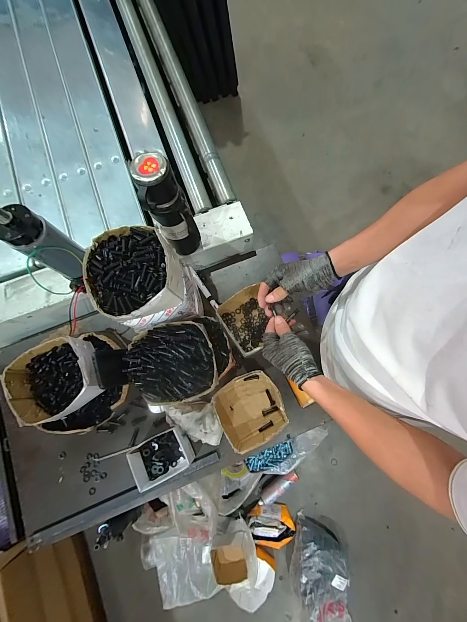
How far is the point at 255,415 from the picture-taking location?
598 mm

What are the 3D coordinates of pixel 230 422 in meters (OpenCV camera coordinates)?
(-0.003, 0.269, 0.596)

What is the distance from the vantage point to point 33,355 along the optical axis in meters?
0.554

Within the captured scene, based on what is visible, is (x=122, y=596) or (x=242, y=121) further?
(x=242, y=121)

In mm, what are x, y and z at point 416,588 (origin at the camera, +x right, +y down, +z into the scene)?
(786, 1185, 968)

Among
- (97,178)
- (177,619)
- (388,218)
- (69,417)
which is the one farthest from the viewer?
(177,619)

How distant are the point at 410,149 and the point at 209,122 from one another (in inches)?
51.44

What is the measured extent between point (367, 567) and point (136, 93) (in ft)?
6.741

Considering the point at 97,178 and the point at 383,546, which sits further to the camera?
the point at 383,546

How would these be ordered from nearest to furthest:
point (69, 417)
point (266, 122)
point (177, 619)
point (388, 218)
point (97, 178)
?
point (388, 218) → point (69, 417) → point (97, 178) → point (177, 619) → point (266, 122)

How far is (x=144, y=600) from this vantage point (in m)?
1.081

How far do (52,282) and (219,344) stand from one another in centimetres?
43.8

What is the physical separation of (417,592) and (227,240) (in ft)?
5.306

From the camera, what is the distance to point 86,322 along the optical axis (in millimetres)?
693

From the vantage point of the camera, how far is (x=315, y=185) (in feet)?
5.207

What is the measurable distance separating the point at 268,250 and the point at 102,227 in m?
0.436

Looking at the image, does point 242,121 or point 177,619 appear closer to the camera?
point 177,619

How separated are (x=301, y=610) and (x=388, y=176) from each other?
87.76 inches

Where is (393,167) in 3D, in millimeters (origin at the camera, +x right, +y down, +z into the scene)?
(1070, -942, 1621)

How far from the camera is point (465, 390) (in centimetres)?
20.0

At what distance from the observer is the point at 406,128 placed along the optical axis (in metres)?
1.607

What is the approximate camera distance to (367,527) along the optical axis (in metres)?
1.005

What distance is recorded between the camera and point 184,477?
57.9cm
